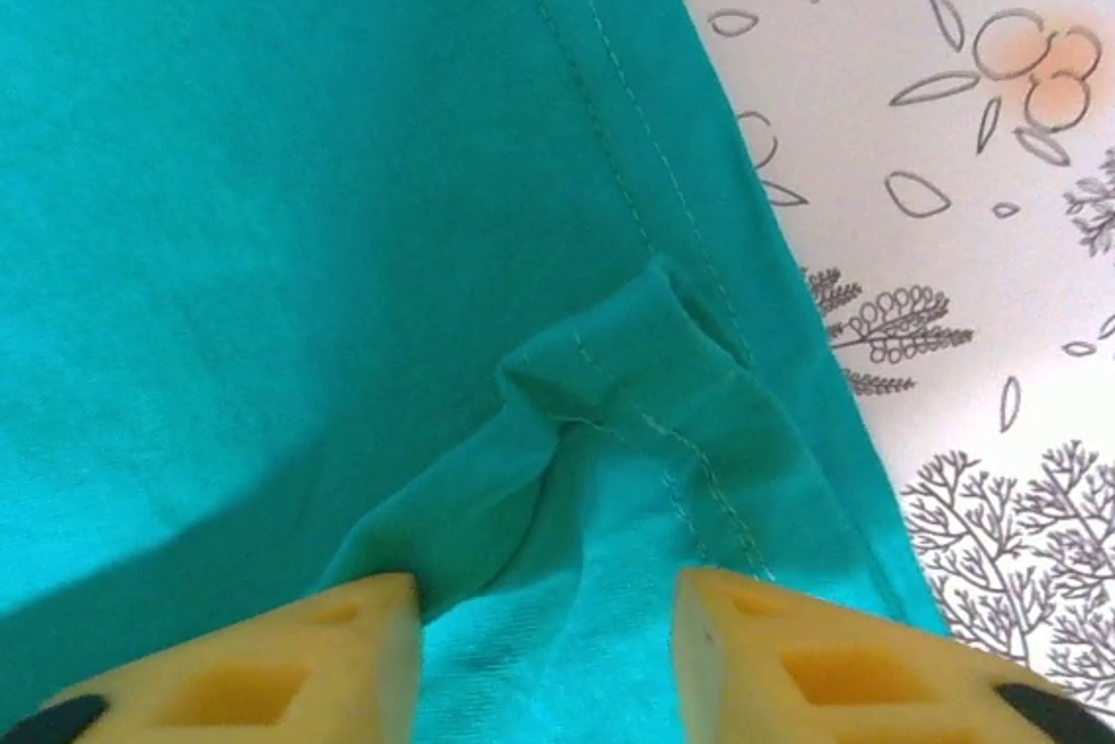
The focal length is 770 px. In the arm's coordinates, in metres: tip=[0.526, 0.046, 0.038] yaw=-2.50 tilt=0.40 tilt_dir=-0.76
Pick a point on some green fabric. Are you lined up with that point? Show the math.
Green fabric: pixel (342, 240)
Going straight down, the gripper lands at: (553, 560)
Offset right in the picture ≈ -0.028 m
Offset up in the picture ≈ 0.046 m
Picture right, in the arm's axes = (cos(yaw), sin(yaw)) = (cos(-2.50), sin(-2.50)) = (-0.801, -0.598)
Picture up, in the arm's axes = (-sin(yaw), cos(yaw)) = (0.598, -0.801)
Move = offset right × picture right + offset up × picture up = -0.028 × (-0.801, -0.598) + 0.046 × (0.598, -0.801) = (0.050, -0.020) m
Goal = tip + move = (0.526, 0.046) + (0.050, -0.020) = (0.576, 0.026) m
Length of the move = √(0.050² + (-0.020)²) = 0.054 m
Lined up (within 0.02 m)? 0.054 ≥ 0.02, so no
